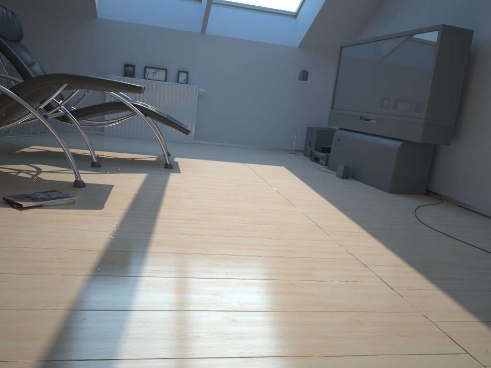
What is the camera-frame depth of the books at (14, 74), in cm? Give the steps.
Edges: (8, 60), (19, 79)
Real size across the line of sight ≈ 24.1 cm
Apparent size = √((19 − 8)² + (79 − 60)²) = 22 px
Focal length ≈ 430 px
Distance = focal length × real size / apparent size = 430 × 24.1 / 22 = 471.0 cm
